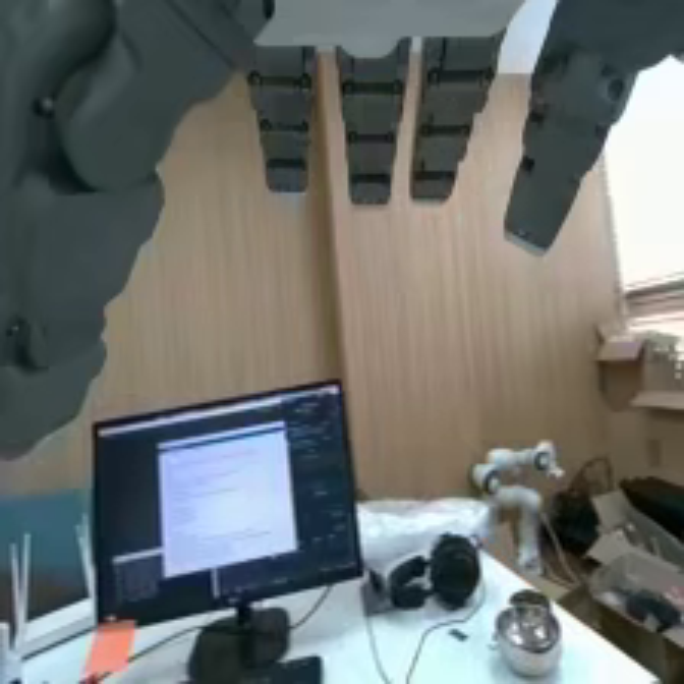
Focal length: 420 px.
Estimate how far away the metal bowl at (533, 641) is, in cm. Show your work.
True size: about 10.3 cm
Edge pixels: (499, 641), (560, 641)
Apparent size = 560 - 499 = 61 px
Distance from the camera = focal length * true size / apparent size = 420 * 10.3 / 61 = 70.9 cm
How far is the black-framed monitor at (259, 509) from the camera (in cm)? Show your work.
True size: about 53.2 cm
Edge pixels: (96, 524), (352, 501)
Apparent size = sqrt((352 - 96)^2 + (524 - 501)^2) = 257 px
Distance from the camera = focal length * true size / apparent size = 420 * 53.2 / 257 = 86.9 cm
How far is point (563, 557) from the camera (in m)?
2.643
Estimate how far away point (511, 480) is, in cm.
283.6
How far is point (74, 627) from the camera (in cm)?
104.4
